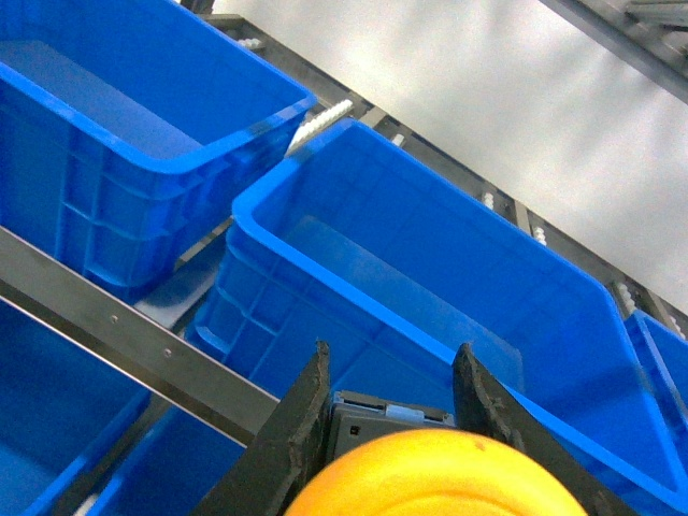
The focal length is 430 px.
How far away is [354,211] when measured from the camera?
603 mm

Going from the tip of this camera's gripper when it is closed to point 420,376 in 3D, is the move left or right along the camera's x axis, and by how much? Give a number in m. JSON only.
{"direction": "right", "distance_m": 0.040}

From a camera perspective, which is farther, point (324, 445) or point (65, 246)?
point (65, 246)

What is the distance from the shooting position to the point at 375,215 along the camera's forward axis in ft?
1.966

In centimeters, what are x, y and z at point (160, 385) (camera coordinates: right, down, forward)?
(-17.8, 10.9, 40.0)

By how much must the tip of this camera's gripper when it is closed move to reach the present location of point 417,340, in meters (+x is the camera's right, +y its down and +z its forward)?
(0.036, 0.026, 0.191)

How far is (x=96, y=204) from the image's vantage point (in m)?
0.308

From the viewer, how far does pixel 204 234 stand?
1.416 feet

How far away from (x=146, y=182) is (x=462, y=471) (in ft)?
0.936

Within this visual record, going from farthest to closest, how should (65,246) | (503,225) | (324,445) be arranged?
(503,225), (65,246), (324,445)

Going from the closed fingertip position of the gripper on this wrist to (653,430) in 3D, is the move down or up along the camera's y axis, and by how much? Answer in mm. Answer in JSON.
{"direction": "down", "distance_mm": 125}

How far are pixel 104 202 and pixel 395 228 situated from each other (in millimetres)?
377

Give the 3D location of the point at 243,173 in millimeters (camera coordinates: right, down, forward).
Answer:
(-107, -94, 424)

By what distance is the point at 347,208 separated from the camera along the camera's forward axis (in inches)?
23.78

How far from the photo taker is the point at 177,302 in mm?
370

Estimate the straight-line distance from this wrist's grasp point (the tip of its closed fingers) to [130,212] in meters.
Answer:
0.274

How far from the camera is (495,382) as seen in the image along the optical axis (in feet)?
0.273

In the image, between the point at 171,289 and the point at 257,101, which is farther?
the point at 257,101

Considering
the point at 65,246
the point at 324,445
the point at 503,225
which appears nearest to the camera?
the point at 324,445

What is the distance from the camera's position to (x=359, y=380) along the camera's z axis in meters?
0.331

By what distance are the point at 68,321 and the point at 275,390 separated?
0.650 feet

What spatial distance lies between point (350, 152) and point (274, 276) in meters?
0.309

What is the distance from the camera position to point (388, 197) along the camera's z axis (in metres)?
0.580

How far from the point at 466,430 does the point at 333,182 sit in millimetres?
526

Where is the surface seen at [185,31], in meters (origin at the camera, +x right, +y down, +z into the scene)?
(-0.212, -0.303, 0.547)
